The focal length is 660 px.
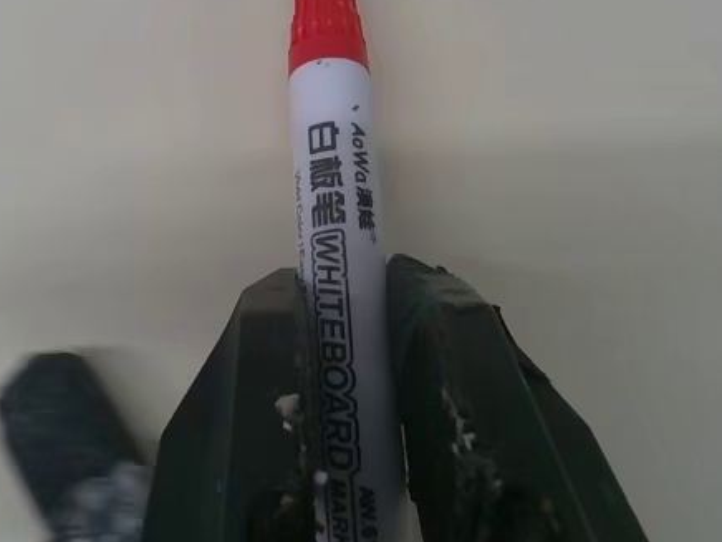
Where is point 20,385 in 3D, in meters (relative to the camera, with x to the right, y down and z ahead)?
(-0.057, 0.019, 0.104)

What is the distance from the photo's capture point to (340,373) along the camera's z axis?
0.287 ft

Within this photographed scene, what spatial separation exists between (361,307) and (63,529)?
0.192 ft

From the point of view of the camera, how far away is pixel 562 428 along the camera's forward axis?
2.71 inches

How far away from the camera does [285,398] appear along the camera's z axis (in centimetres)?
6.8

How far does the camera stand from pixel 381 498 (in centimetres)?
8.5

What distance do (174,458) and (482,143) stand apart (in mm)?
83

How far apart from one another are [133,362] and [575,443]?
7.8 centimetres

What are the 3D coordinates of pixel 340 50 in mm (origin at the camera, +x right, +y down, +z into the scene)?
(-3, -34, 100)

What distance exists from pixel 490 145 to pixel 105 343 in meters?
0.080

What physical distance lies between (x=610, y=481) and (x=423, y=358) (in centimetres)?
2.4

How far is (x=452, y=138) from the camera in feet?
0.404

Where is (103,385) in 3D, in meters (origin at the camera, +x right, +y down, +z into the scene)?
(-0.046, 0.020, 0.114)

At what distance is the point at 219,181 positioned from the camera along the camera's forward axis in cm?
12.2

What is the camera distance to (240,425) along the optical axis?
6.4cm

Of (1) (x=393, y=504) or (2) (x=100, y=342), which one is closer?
(1) (x=393, y=504)

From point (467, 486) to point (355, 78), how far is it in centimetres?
6.2

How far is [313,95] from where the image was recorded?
9.9cm

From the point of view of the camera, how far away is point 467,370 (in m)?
0.073
